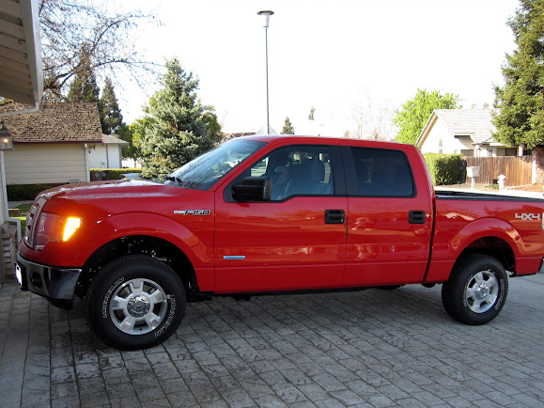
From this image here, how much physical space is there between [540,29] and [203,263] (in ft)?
91.0

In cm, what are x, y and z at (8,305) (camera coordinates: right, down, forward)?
(-321, 123, 613)

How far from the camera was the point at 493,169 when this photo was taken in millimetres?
31850

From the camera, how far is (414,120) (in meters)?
61.4

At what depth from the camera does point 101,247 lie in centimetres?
468

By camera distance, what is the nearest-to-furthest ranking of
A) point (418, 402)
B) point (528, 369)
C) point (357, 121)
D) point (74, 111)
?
point (418, 402) < point (528, 369) < point (74, 111) < point (357, 121)

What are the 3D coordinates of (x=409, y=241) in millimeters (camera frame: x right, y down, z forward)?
(1500, 406, 5456)

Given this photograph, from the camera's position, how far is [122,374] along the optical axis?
4.23 metres

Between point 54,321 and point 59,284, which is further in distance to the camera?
point 54,321

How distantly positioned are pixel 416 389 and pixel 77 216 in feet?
10.7

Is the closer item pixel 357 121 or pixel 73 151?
pixel 73 151

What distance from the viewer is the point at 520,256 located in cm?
596

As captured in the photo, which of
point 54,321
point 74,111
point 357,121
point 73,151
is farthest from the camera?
point 357,121

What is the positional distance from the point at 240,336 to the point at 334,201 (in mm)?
1716

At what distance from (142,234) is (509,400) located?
3398 mm

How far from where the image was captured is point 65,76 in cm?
1337

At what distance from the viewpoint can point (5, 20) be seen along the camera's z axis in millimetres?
4756

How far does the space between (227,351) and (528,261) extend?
3.77m

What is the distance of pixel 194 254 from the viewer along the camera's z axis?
15.6 ft

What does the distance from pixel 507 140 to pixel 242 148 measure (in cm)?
2705

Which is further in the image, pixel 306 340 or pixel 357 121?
pixel 357 121

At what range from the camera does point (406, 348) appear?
199 inches

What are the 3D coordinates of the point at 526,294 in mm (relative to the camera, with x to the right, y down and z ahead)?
(3840, 1367, 7511)
